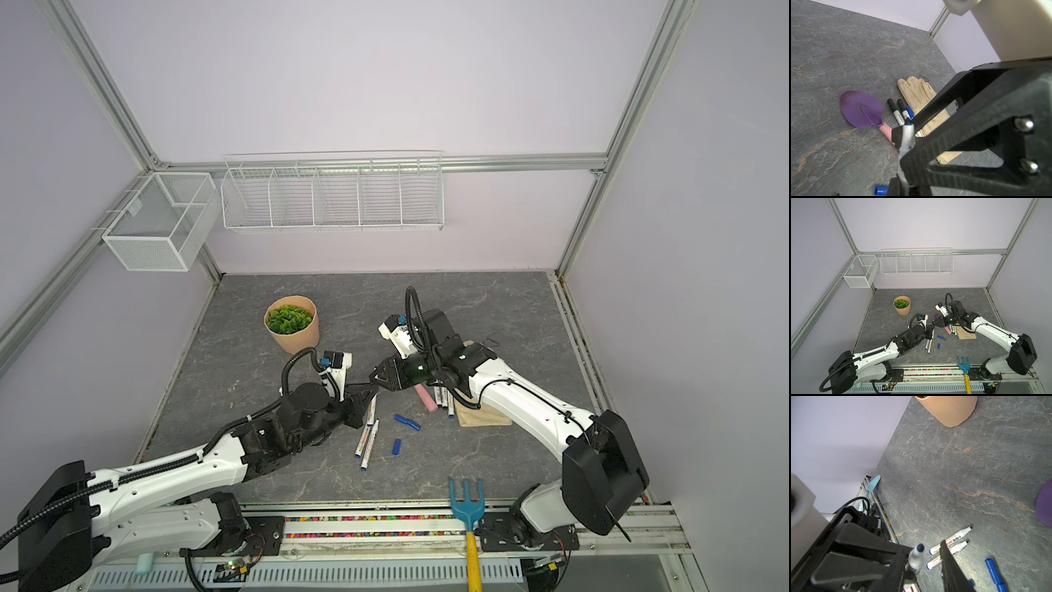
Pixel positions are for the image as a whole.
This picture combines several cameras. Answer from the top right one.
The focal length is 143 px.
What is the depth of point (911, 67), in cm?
49.2
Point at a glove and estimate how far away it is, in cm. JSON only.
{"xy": [917, 90], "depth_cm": 42.2}
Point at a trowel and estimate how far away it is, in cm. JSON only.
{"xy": [860, 110], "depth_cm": 28.4}
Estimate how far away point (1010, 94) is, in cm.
6.1
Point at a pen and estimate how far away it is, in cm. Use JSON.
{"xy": [907, 134], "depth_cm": 9.1}
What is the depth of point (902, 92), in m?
0.392
